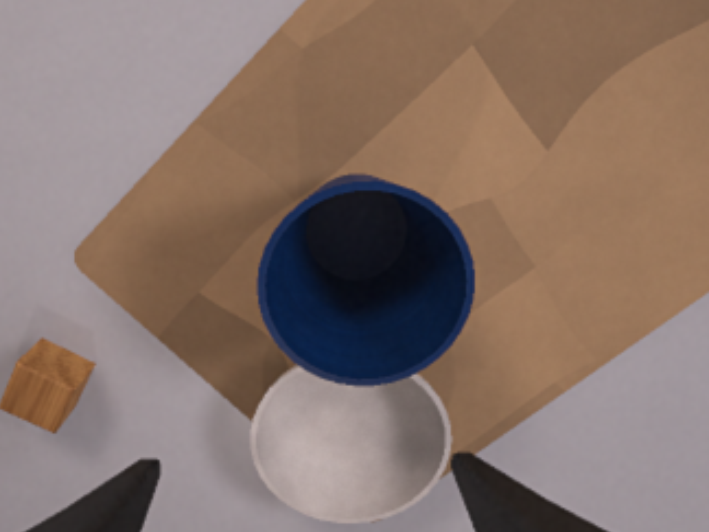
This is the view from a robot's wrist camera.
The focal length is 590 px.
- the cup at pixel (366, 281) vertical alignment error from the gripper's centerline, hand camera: 0.3 inches up
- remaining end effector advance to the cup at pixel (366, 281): 6.9 inches
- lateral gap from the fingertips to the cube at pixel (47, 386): 5.1 inches left
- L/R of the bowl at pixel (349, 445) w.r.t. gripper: Right
